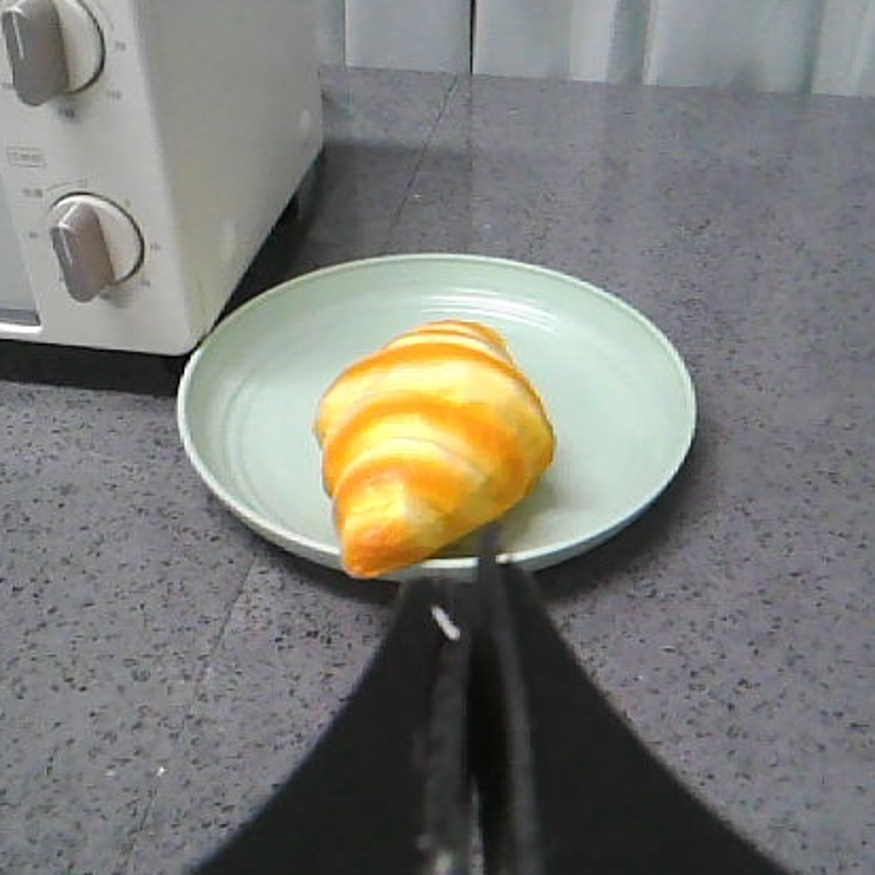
To bring the fingertips to the white TOSHIBA oven, the gripper must move 135 mm left, 37 mm up and 252 mm forward.
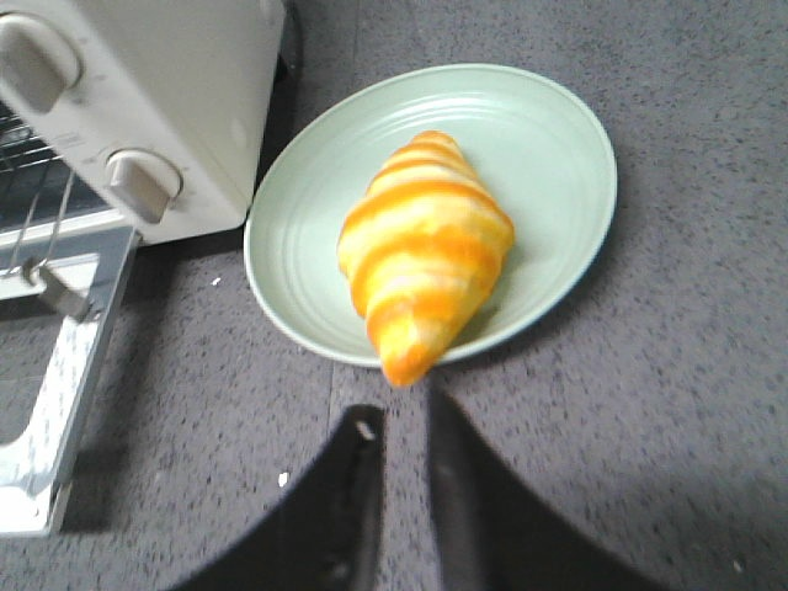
To bring the fingertips to the white TOSHIBA oven, the gripper must move 116 mm left, 49 mm up and 180 mm forward.
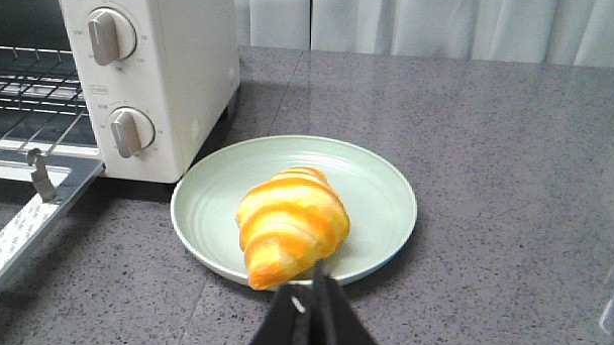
To bring the fingertips to the white TOSHIBA oven, the gripper must move 134 mm left, 37 mm up and 250 mm forward.
